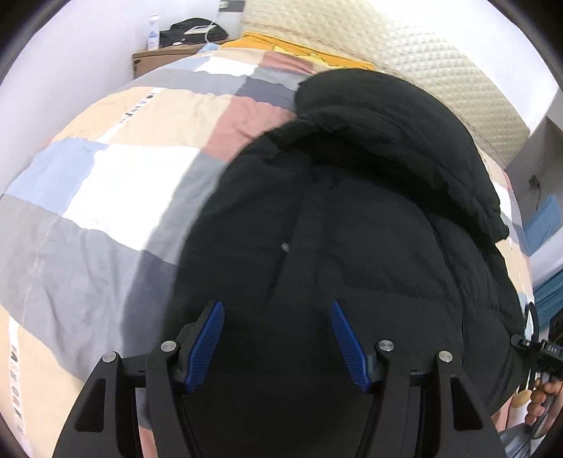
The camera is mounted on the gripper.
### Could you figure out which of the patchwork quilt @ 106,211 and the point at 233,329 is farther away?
the patchwork quilt @ 106,211

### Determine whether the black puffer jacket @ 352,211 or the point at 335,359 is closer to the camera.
the point at 335,359

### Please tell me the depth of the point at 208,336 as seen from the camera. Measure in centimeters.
8 cm

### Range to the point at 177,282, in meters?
0.14 m

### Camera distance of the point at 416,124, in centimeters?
20 cm

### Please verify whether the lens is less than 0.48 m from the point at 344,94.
yes

